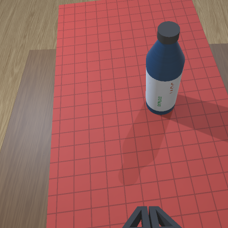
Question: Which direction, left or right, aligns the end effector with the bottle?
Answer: right

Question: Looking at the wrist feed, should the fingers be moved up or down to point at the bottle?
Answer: up

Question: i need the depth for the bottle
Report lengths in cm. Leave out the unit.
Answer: 32.7

